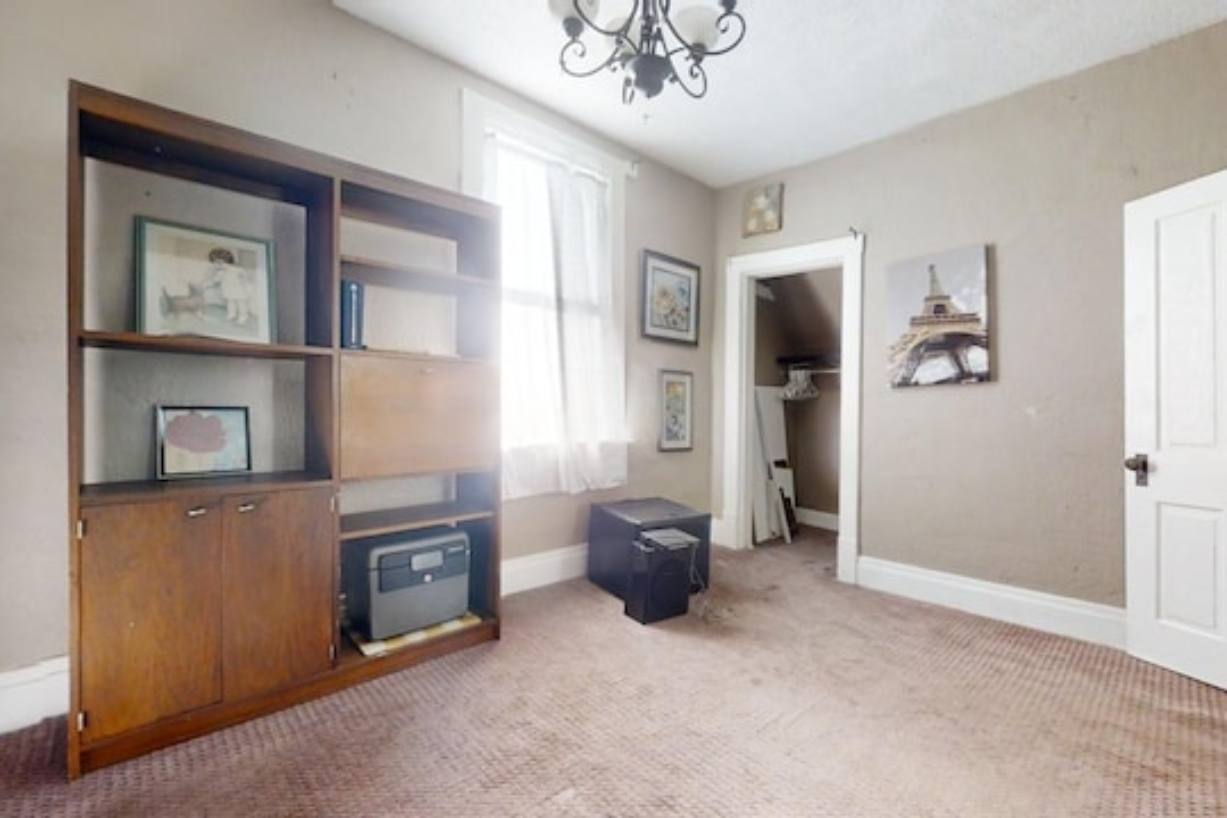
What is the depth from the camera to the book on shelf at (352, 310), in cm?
212.7
